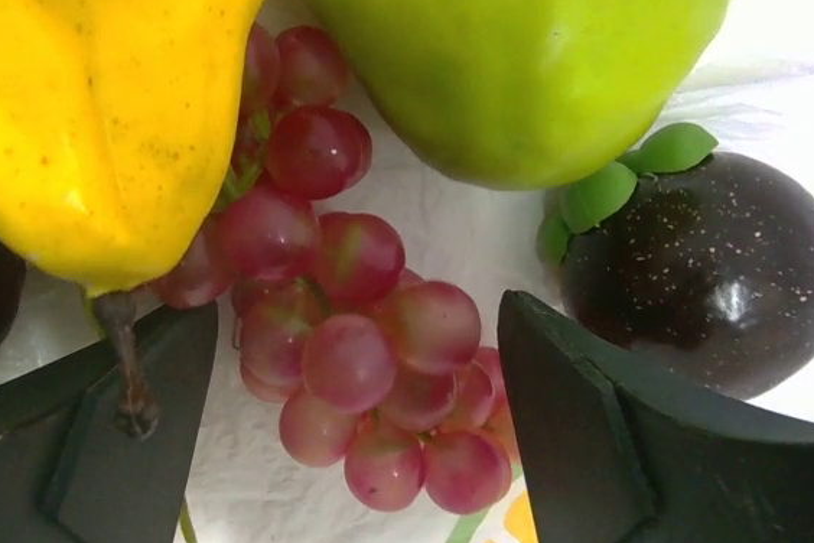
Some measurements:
Printing this photo line by line beginning at the top, would the green pear start printing later than the dark purple fruit located at (706,276)?
no

A bar sliding in from the left side of the image would reach which one last, the green pear or the dark purple fruit located at (706,276)?
the dark purple fruit

Splitting the picture with one vertical line so the green pear and the dark purple fruit located at (706,276) land on different sides, which side gets the dark purple fruit located at (706,276): right or left?
right

